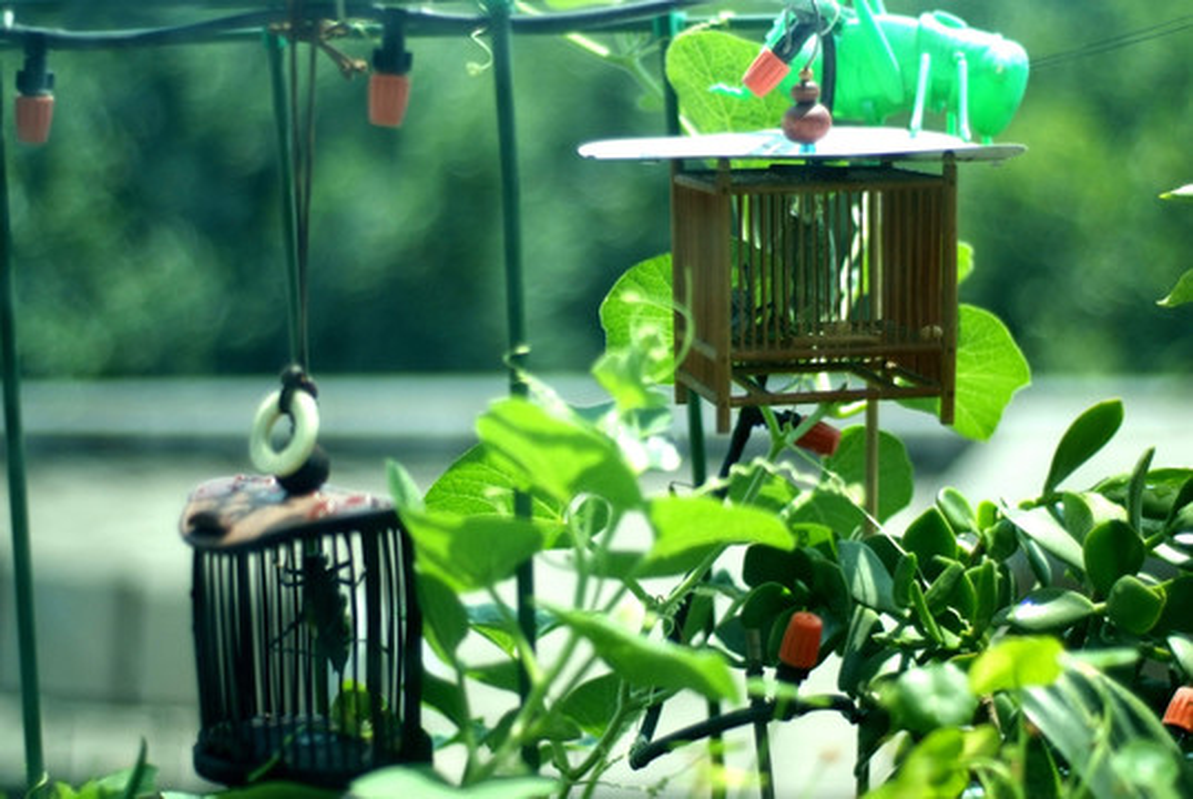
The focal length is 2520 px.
How far is the hanging ring located at (293, 444) located from the green leaf located at (653, 658) in cm? Answer: 14.6 cm
What's the z-distance of the green leaf located at (653, 658) from the camera in cm? Answer: 77.2 cm
please estimate depth for the hanging ring
Use cm. Answer: 83.0 cm
distance camera the black wire cage located at (302, 633)
Use cm. Answer: 89.8 cm
Determine whether the surface at (912, 655) is positioned at a distance of less than 60 cm from the camera. Reply YES or NO. Answer: NO
The surface at (883, 52) is how far from the camera in cm? Answer: 103.7 cm
Work out how far the surface at (34, 61) is from the camera's viewpoint. Use cm. Answer: 97.9 cm
So how far away from us is the surface at (797, 591) in this picture in cm? Answer: 99.5 cm
